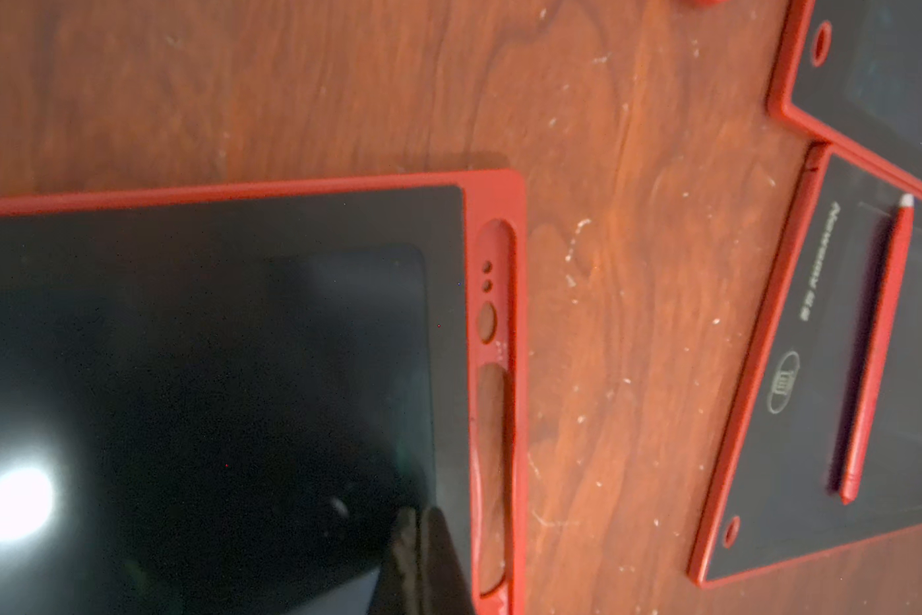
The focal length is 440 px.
### What side-to-side motion aligns the claw with the red stylus at [901, 231] in inches? Return JSON. Count right as positive.
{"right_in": 6.6}

### Along the gripper's forward direction, how far do the fingertips have left to the red stylus at [901, 231] in inches? Return JSON.
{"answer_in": 3.2}

